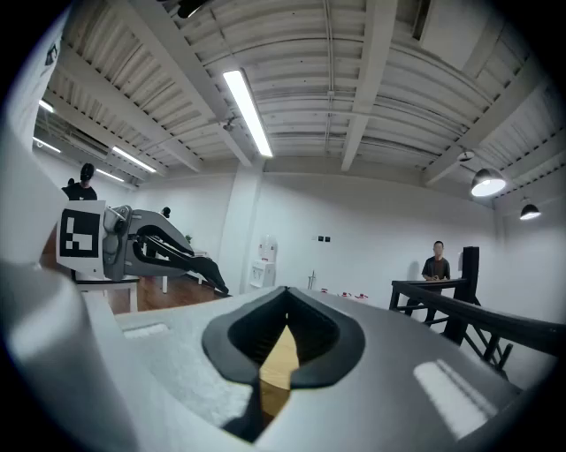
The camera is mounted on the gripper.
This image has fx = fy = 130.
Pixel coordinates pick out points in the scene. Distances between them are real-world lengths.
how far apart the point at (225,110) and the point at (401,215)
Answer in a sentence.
The distance of the point at (225,110) from the point at (401,215) is about 315.3 cm.
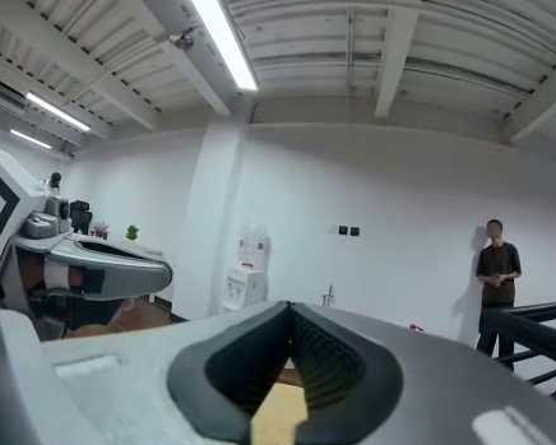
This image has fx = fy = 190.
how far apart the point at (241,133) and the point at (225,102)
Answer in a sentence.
The distance of the point at (241,133) from the point at (225,102) is about 39.9 cm.
